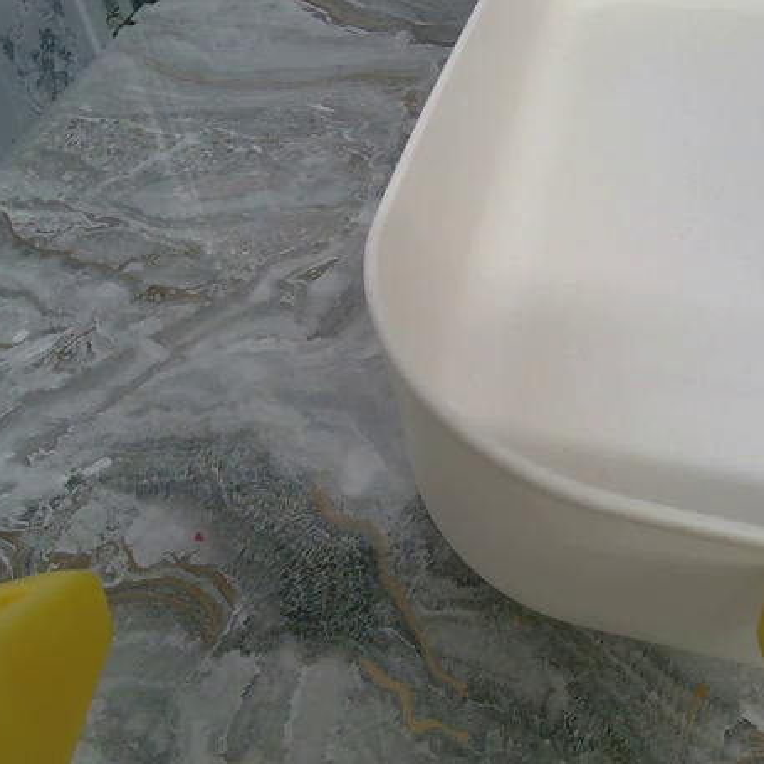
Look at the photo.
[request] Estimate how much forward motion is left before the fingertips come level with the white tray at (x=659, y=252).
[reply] Approximately 152 millimetres.
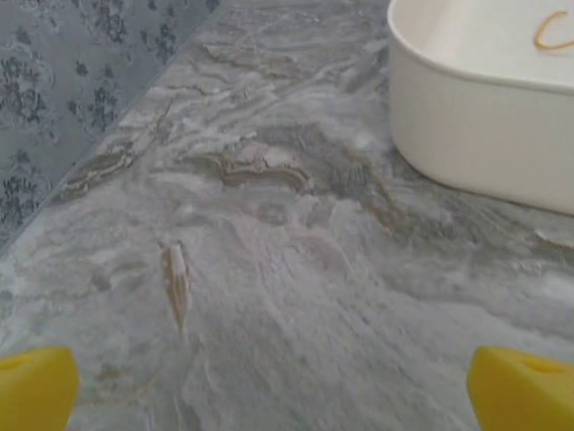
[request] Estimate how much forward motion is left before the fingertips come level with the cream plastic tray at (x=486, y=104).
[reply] Approximately 88 millimetres.
